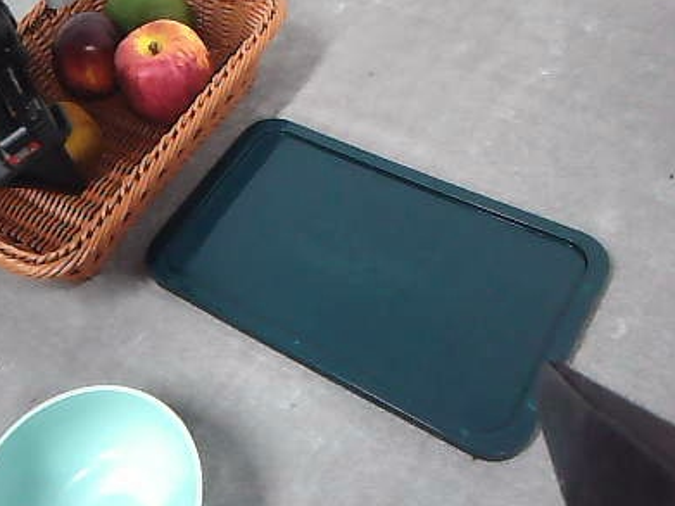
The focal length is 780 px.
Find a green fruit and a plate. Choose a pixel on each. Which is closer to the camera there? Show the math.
Green fruit: pixel (144, 2), depth ≈ 60.2 cm
Plate: pixel (377, 277), depth ≈ 49.8 cm
Depths: 49.8 < 60.2
Answer: plate
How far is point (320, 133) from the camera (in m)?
0.577
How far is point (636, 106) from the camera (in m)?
0.557
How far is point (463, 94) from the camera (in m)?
0.589
